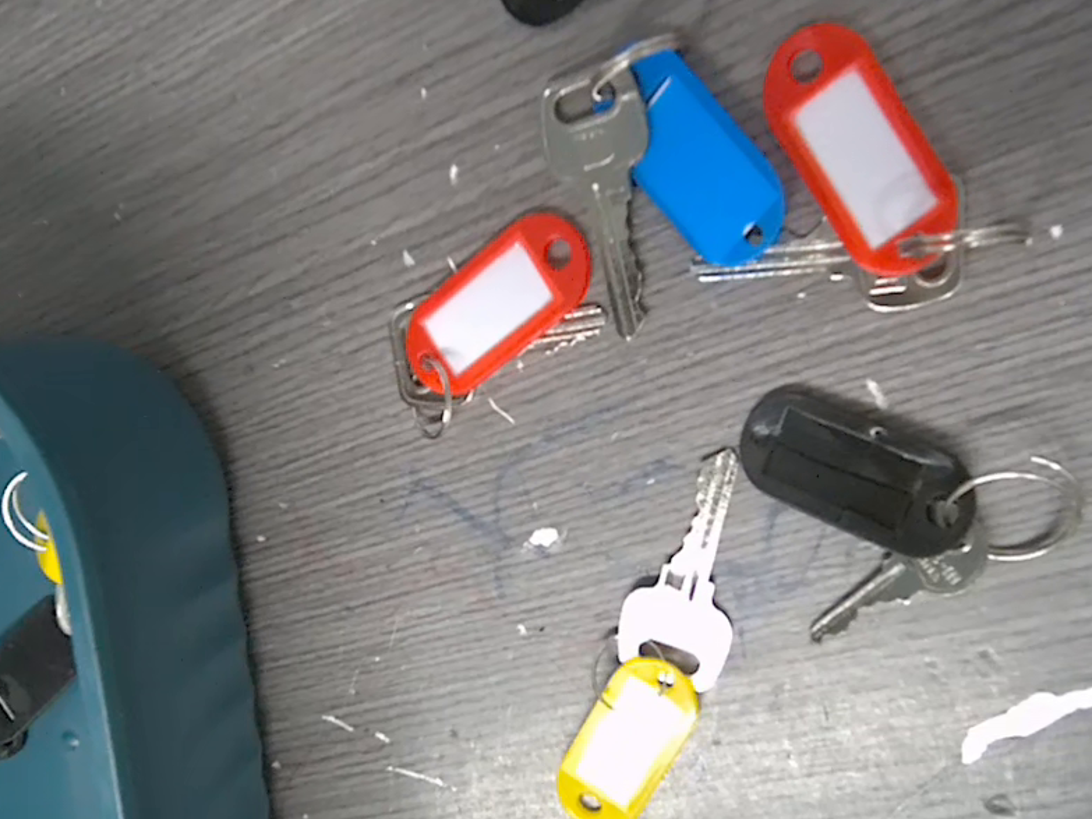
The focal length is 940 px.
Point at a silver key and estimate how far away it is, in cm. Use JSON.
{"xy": [912, 575], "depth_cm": 19.8}
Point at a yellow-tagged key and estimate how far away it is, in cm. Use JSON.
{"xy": [624, 749], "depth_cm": 22.5}
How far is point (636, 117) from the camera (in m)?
0.194
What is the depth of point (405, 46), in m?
0.213
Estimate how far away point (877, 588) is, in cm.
20.0
